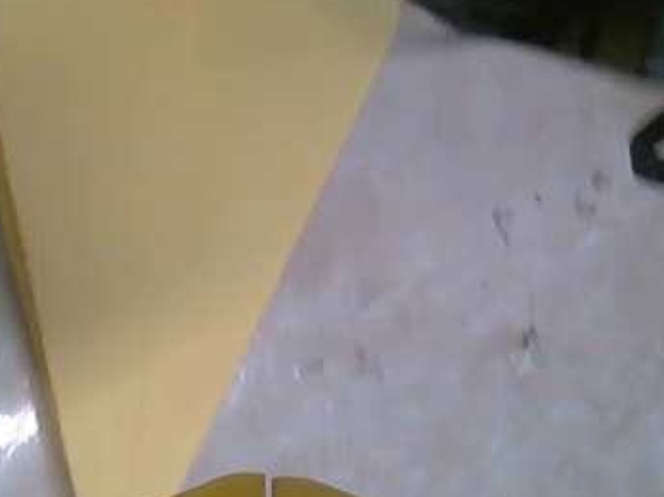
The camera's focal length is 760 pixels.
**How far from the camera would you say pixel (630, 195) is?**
0.244 m

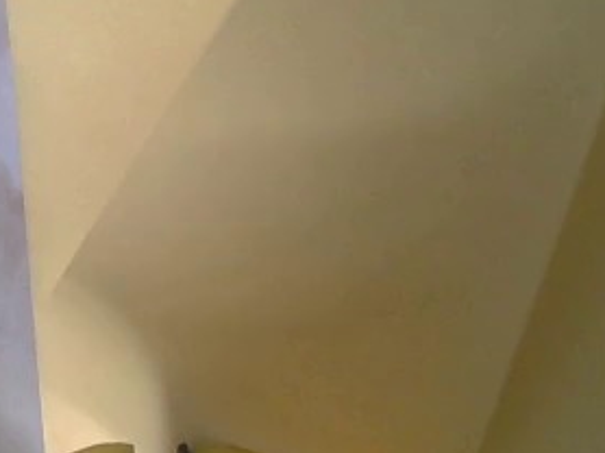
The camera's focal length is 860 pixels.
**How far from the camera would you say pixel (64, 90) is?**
0.094 m

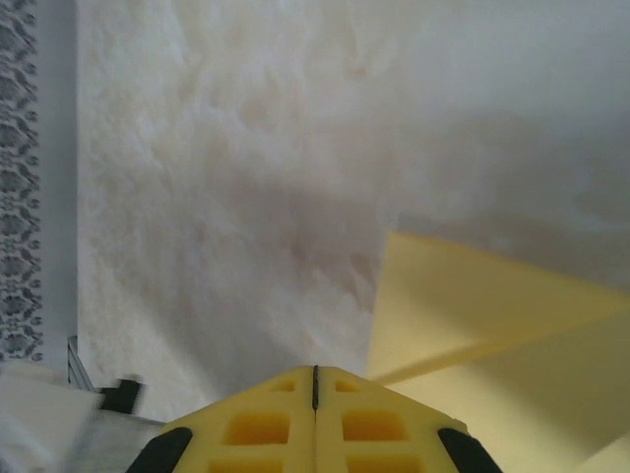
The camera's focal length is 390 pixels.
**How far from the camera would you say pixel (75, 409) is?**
0.100 m

